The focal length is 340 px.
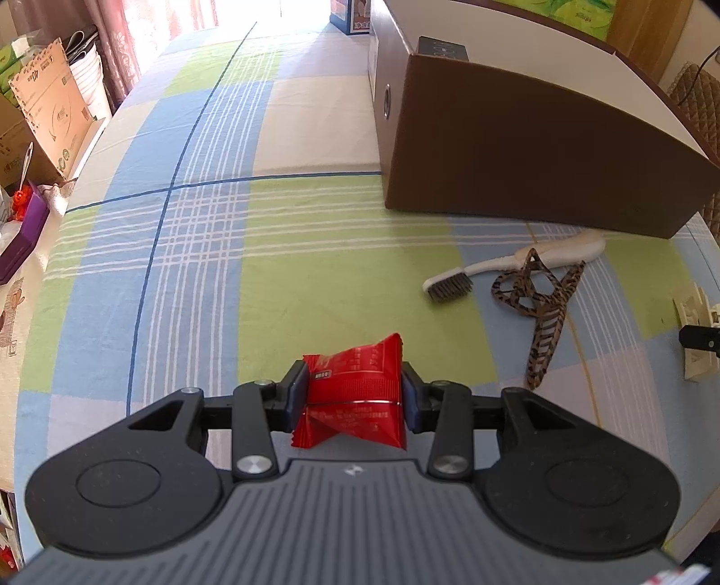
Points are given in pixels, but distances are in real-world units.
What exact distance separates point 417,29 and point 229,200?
0.29 metres

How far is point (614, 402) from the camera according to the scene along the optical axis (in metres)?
0.17

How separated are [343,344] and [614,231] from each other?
274 millimetres

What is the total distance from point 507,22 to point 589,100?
249 mm

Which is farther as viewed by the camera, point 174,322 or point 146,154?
point 146,154

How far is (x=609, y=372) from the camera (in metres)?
0.18

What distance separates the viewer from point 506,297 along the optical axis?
0.644 feet

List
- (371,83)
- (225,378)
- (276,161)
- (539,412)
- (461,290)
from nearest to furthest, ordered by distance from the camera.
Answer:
(539,412), (225,378), (461,290), (276,161), (371,83)

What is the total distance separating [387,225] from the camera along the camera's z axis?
23.1 cm

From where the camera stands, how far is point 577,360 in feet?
0.60

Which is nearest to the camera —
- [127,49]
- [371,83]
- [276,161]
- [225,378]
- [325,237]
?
[225,378]

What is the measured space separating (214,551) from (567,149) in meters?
0.24

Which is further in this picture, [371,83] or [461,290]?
[371,83]

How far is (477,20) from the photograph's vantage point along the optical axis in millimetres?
276

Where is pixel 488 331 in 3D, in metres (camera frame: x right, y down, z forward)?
(0.083, 0.028, 0.194)

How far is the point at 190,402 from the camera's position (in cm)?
8.3

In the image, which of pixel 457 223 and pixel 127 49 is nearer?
pixel 457 223

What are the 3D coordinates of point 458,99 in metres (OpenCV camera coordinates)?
(0.056, -0.099, 0.151)

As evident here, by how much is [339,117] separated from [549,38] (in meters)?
0.30

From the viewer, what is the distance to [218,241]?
0.720 ft

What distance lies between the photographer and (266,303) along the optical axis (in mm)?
198

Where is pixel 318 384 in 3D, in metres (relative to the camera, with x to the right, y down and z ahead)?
(-0.014, 0.040, 0.133)
